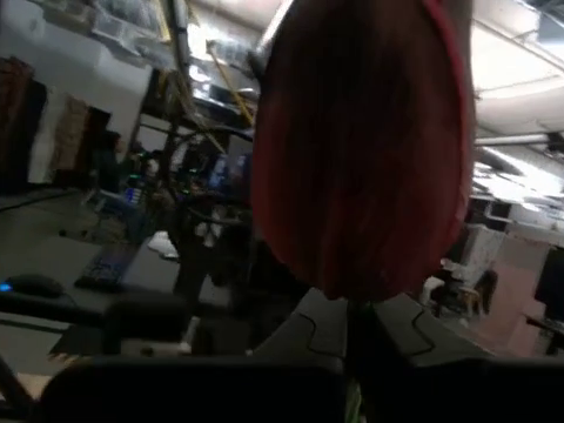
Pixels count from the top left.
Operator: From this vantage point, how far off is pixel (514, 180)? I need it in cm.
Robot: 504.9 centimeters
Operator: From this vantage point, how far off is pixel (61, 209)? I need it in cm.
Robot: 508.1 centimeters
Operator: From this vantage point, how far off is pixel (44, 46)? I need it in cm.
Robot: 480.7 centimeters
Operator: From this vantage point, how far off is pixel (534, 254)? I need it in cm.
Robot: 457.0 centimeters
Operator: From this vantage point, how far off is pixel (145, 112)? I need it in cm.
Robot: 511.3 centimeters
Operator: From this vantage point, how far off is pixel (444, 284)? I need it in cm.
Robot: 468.2 centimeters
